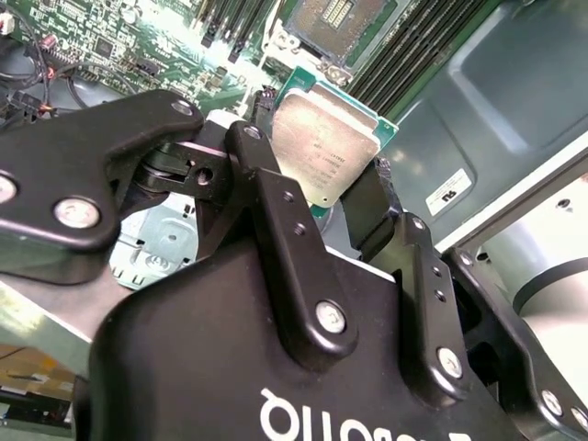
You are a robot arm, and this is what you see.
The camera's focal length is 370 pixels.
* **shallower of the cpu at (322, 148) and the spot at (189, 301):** The spot at (189, 301).
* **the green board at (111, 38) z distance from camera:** 26 centimetres.
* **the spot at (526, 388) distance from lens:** 9 centimetres.
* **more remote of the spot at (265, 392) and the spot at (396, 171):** The spot at (396, 171).
